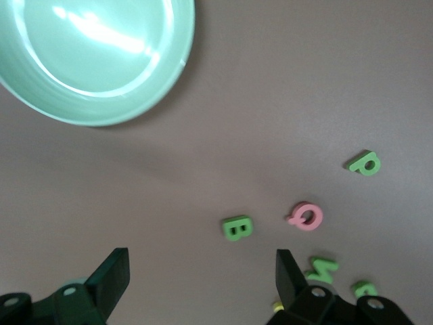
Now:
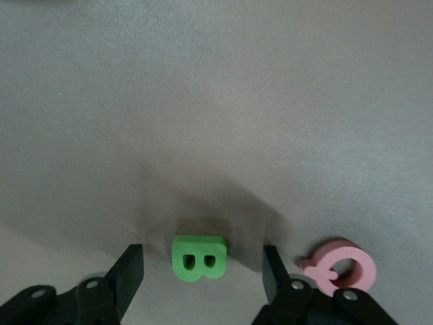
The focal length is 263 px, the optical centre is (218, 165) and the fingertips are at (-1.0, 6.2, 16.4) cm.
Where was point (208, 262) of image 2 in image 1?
[243, 228]
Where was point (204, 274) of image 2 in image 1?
[241, 235]
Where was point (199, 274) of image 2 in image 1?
[239, 236]
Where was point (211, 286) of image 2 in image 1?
[246, 239]
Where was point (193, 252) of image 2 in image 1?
[234, 226]
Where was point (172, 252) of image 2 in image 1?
[223, 229]
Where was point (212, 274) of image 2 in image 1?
[246, 234]
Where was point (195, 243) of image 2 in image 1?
[234, 221]
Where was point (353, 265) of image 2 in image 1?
[311, 212]
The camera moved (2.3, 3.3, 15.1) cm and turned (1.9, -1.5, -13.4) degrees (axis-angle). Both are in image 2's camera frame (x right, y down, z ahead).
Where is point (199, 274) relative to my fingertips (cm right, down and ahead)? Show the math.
Same point in image 1: (239, 236)
Lens distortion: small
Corrected for the turn = (239, 236) rotated by (-1.9, 1.5, 13.4) degrees = (228, 249)
Parallax in x = 228 - 199 = 29 px
Pixels from centre = 228 - 218 = 10 px
Depth = (focal length · move right - pixels from centre · move ahead) / parallax = (263 · 2.3 - 10 · 15.1) / 29 = (604.9 - 151) / 29 = 453.9 / 29 = 15.7 cm
Right of the camera = (x - centre x) · depth / focal length = (199 - 218) · 15.7 / 263 = -1.1 cm
Down from the camera = (y - centre y) · depth / focal length = (274 - 165) · 15.7 / 263 = 6.5 cm
Offset = (right, down, depth) - fingertips = (-1.1, 6.5, 15.7) - (-1.0, 6.2, 16.4) = (-0.1, 0.3, -0.7) cm
Between the fingers? yes
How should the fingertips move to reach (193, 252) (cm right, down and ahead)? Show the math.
Same point in image 1: (234, 226)
Lens distortion: small
Corrected for the turn = (234, 226) rotated by (-1.9, 1.5, 13.4) degrees = (225, 238)
Parallax in x = 225 - 193 = 32 px
Pixels from centre = 225 - 218 = 7 px
Depth = (focal length · move right - pixels from centre · move ahead) / parallax = (263 · 2.3 - 7 · 15.1) / 32 = (604.9 - 105.7) / 32 = 499.2 / 32 = 15.6 cm
Right of the camera = (x - centre x) · depth / focal length = (193 - 218) · 15.6 / 263 = -1.5 cm
Down from the camera = (y - centre y) · depth / focal length = (252 - 165) · 15.6 / 263 = 5.2 cm
Offset = (right, down, depth) - fingertips = (-1.5, 5.2, 15.6) - (-1.0, 6.2, 16.4) = (-0.5, -1.0, -0.8) cm
Between the fingers? maybe
